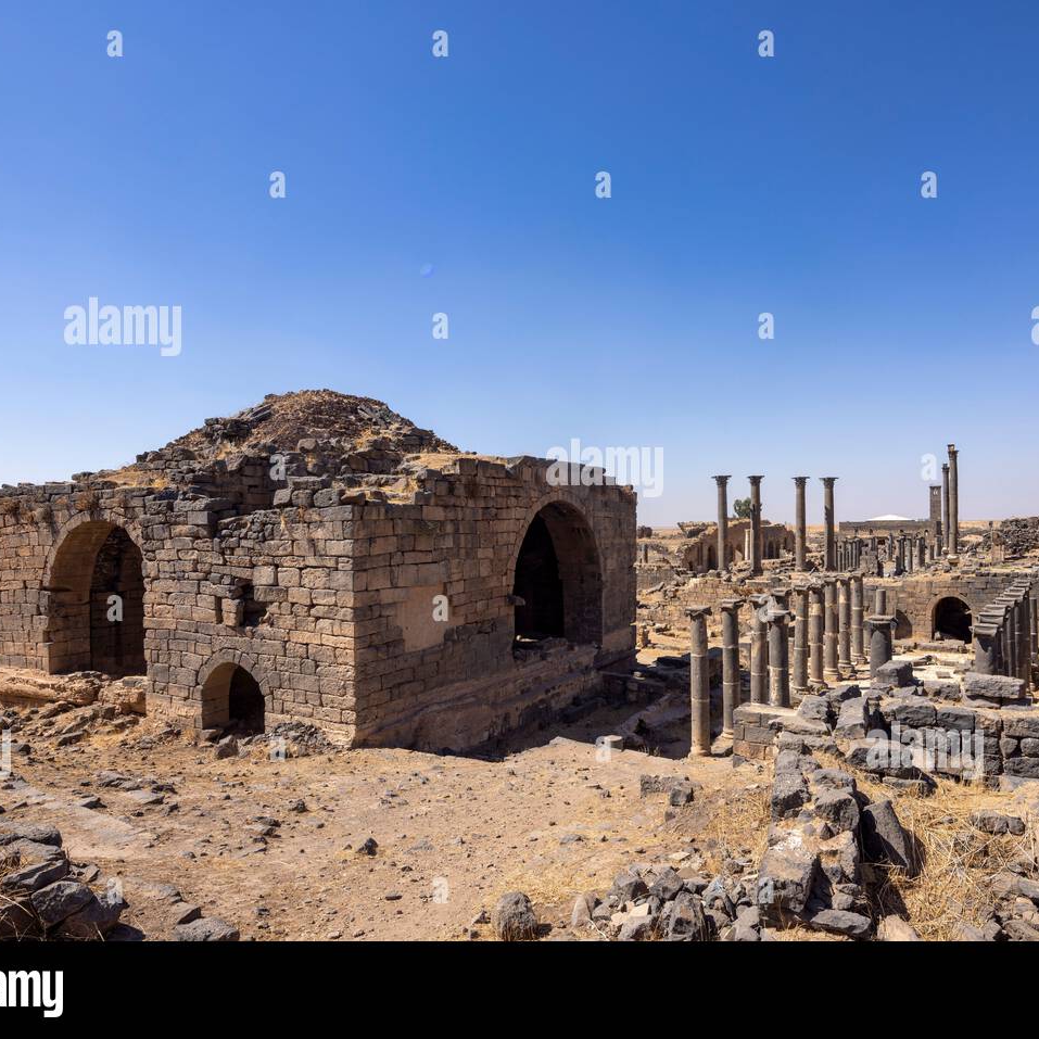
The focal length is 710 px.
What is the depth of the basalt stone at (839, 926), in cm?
414.8
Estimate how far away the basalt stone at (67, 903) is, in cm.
434.4
